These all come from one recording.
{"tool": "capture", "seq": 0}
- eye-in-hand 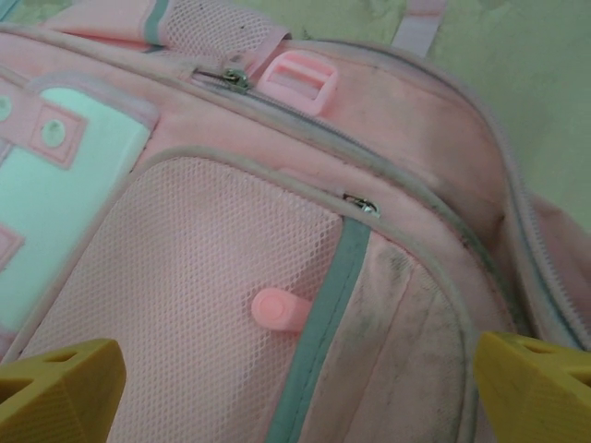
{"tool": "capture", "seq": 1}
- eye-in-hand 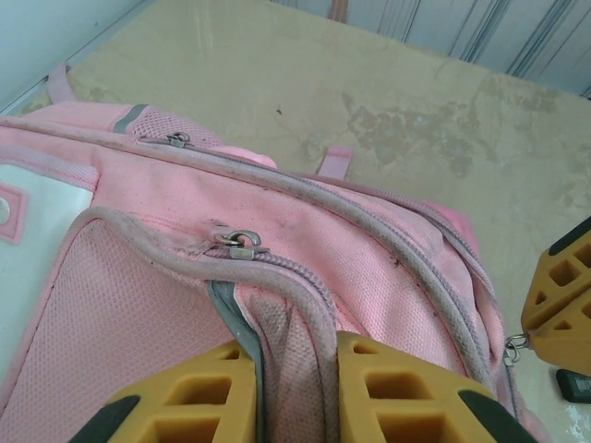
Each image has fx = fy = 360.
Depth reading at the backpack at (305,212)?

approximately 13 centimetres

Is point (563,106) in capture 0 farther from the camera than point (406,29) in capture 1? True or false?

false

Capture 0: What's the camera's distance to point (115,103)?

approximately 18 centimetres

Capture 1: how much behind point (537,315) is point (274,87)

approximately 30 centimetres

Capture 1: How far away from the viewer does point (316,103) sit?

approximately 43 centimetres

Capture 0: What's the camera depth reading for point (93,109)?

approximately 18 centimetres

